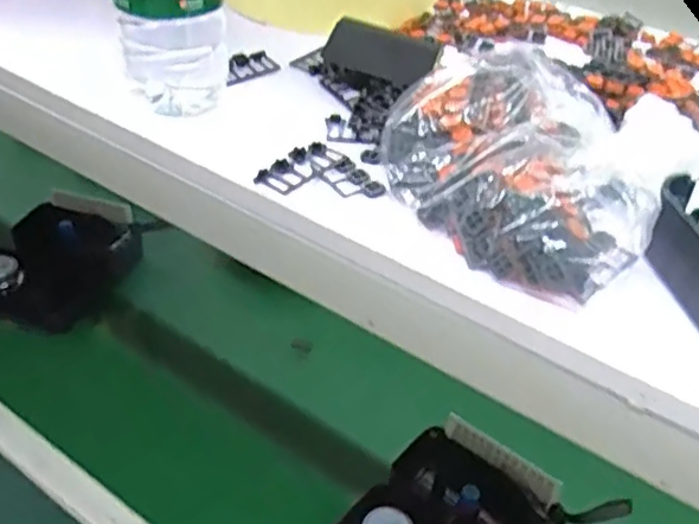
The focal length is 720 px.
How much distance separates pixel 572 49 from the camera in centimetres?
55.0

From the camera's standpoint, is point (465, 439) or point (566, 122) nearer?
point (566, 122)

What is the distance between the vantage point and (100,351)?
3.276ft

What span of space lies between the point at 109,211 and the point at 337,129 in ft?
2.436

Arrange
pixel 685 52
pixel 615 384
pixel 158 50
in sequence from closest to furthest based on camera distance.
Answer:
pixel 615 384 < pixel 158 50 < pixel 685 52

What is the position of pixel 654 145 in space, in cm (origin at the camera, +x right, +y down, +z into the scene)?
(16.3, -6.2, 38.2)

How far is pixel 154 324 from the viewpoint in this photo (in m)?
0.994

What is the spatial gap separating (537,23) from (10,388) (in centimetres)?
83.8

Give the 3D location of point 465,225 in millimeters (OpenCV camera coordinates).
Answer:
(55, -17, 344)

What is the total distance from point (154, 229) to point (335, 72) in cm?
64.8

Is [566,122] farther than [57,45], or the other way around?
[57,45]

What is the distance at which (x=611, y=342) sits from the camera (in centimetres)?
33.7

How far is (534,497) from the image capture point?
0.763 metres

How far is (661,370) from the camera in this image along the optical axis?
330mm

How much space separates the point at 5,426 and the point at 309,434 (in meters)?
0.362

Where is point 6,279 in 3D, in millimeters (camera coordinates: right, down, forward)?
(-478, 24, 1000)

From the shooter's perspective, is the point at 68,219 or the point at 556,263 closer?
the point at 556,263

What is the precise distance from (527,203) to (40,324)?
0.845m

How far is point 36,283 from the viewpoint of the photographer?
1.018 meters

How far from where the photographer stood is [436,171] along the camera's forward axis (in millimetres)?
365

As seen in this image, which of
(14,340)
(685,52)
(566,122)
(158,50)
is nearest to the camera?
(566,122)

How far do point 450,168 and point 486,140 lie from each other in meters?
0.023

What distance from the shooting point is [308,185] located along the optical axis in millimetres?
383
